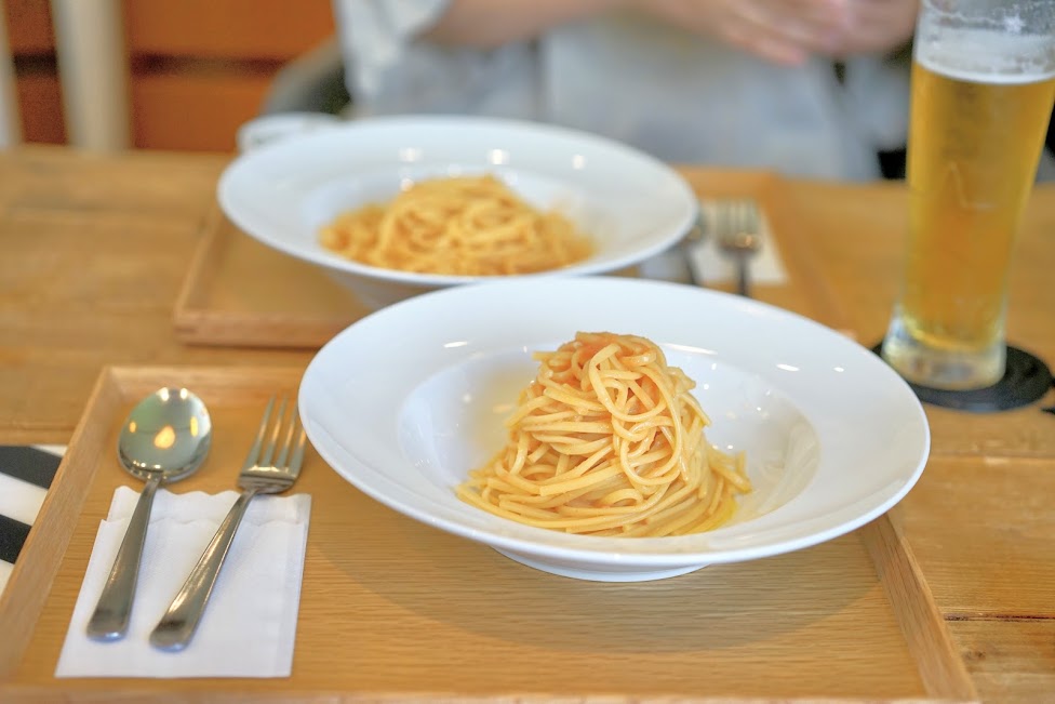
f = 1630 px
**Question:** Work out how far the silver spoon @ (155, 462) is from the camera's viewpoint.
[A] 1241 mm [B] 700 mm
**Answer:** B

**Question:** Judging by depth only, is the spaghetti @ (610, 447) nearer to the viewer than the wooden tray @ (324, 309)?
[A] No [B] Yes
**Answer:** B

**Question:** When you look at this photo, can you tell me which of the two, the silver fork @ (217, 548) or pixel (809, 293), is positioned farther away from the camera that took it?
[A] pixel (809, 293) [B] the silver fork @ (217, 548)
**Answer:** A

